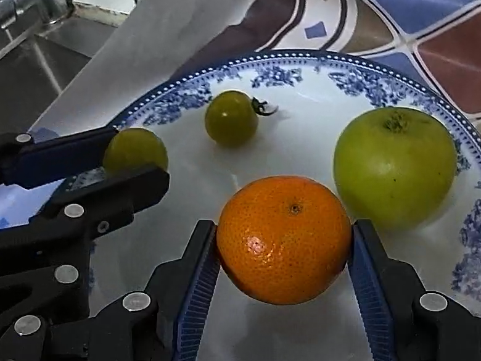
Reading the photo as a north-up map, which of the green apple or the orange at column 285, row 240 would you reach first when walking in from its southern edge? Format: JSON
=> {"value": "the orange"}
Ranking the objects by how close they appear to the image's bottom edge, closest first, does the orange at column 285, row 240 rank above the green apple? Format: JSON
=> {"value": "yes"}
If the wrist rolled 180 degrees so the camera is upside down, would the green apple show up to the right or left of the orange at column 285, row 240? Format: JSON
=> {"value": "left"}
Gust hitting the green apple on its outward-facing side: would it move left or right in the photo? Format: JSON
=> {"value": "left"}
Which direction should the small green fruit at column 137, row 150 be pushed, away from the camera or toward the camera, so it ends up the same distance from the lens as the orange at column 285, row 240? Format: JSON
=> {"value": "toward the camera"}
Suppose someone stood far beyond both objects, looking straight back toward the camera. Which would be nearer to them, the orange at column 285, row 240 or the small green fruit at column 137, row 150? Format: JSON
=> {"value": "the small green fruit"}
